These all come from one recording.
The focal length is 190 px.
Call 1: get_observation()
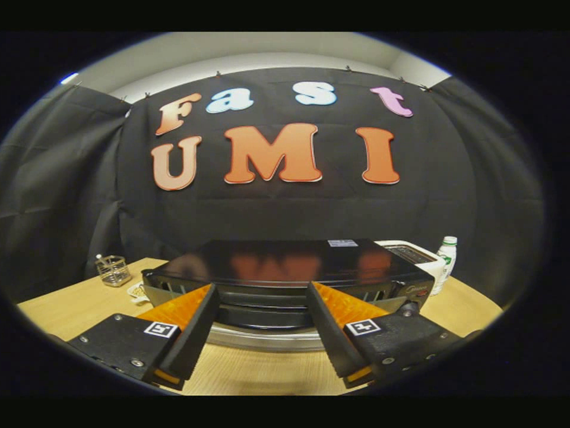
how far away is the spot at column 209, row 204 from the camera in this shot about 80.0 cm
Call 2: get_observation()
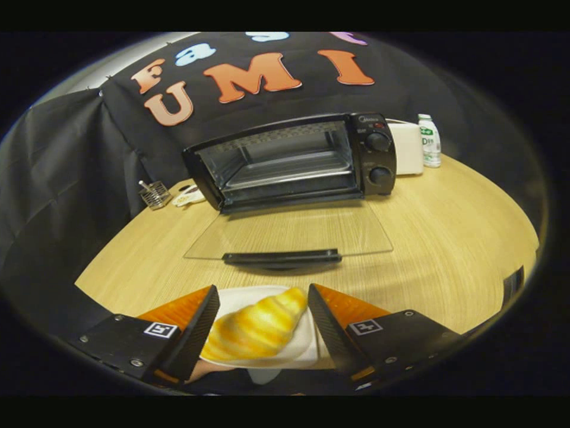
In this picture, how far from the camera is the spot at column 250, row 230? about 36.0 cm
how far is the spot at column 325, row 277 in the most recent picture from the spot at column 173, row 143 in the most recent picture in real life about 107.0 cm
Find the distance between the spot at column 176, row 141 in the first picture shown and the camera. about 76.9 cm
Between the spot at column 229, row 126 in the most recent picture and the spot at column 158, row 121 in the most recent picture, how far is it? about 42.3 cm
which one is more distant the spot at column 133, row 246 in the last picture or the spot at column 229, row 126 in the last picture the spot at column 229, row 126 in the last picture
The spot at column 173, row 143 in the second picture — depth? about 87.9 cm
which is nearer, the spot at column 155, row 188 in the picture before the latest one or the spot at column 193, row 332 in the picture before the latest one the spot at column 193, row 332 in the picture before the latest one
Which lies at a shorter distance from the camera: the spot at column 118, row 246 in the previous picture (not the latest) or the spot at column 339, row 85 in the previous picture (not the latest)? the spot at column 339, row 85 in the previous picture (not the latest)
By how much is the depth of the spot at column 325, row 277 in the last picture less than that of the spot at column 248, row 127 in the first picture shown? 48.7 cm
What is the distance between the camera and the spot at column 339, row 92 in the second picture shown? about 63.4 cm
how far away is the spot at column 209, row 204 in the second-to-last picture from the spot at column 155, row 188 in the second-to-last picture about 33.8 cm
